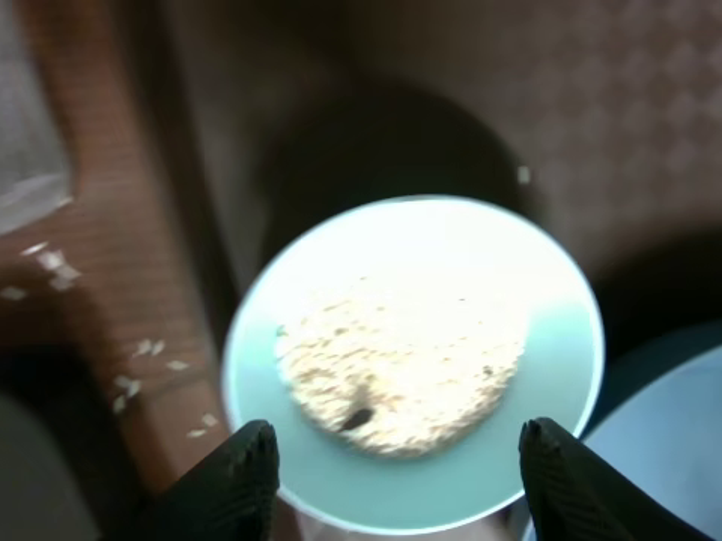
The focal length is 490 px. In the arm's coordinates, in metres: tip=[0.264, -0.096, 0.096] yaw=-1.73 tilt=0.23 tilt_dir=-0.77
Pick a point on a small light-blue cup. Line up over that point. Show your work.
Small light-blue cup: at (412, 346)
Where the gripper would land: (366, 301)
Offset right in the image ≈ 0.018 m
Offset up in the image ≈ -0.018 m
Image right, in the arm's axes = (cos(yaw), sin(yaw)) = (cos(-1.73), sin(-1.73)) = (-0.159, -0.987)
Image up, in the arm's axes = (-sin(yaw), cos(yaw)) = (0.987, -0.159)
Move = offset right · image right + offset up · image up = 0.018 · (-0.159, -0.987) + (-0.018) · (0.987, -0.159) = (-0.021, -0.015) m
Target = tip + move = (0.264, -0.096) + (-0.021, -0.015) = (0.243, -0.111) m
Distance to move = √((-0.021)² + (-0.015)²) = 0.026 m
Already lined up (within 0.02 m)? 0.026 ≥ 0.02, so no
